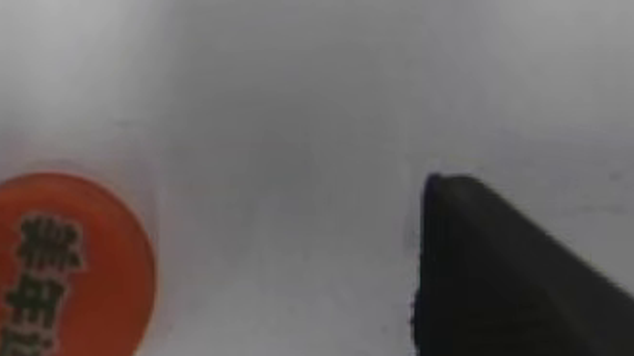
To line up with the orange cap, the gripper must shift left.
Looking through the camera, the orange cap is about 0.108 m away.
